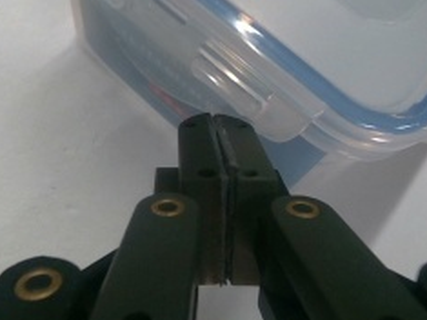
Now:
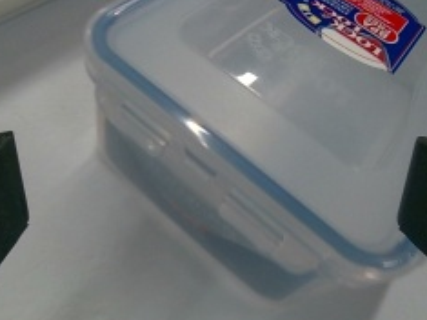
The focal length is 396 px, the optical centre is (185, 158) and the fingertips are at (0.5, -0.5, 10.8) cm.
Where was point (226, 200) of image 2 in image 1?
[199, 55]
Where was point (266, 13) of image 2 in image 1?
out of view
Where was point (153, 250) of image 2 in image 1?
[136, 143]
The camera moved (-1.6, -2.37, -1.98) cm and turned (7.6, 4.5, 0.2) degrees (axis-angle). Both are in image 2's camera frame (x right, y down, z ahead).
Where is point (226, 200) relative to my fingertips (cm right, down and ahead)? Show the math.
Same point in image 1: (199, 55)
Lens distortion: small
Without the rotation = (199, 55) rotated by (-7.6, -4.5, -0.2) degrees = (168, 110)
Disparity in y = 110 - 200 = -90 px
Pixels from centre = 110 - 158 = -48 px
Depth = (focal length × move down - pixels from centre × move ahead) / disparity = (396 × (-2.37) - (-48) × (-1.98)) / (-90) = (-938.52 - 95.04) / (-90) = -1033.56 / (-90) = 11.5 cm
Right of the camera = (x - centre x) × depth / focal length = (226 - 185) × 11.5 / 396 = 1.2 cm
Down from the camera = (y - centre y) × depth / focal length = (200 - 158) × 11.5 / 396 = 1.2 cm
Offset = (right, down, depth) - fingertips = (1.2, 1.2, 11.5) - (0.5, -0.5, 10.8) = (0.7, 1.7, 0.7) cm
Between the fingers? maybe
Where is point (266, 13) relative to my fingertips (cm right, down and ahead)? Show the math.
Same point in image 1: out of view, so can't triangulate
Depth by eye ≈ 14.9 cm
Right of the camera = (x - centre x) × depth / focal length = (266 - 185) × 14.9 / 396 = 3.0 cm
Down from the camera = (y - centre y) × depth / focal length = (13 - 158) × 14.9 / 396 = -5.5 cm
Offset = (right, down, depth) - fingertips = (3.0, -5.5, 14.9) - (0.5, -0.5, 10.8) = (2.5, -5.0, 4.1) cm
Between the fingers? no
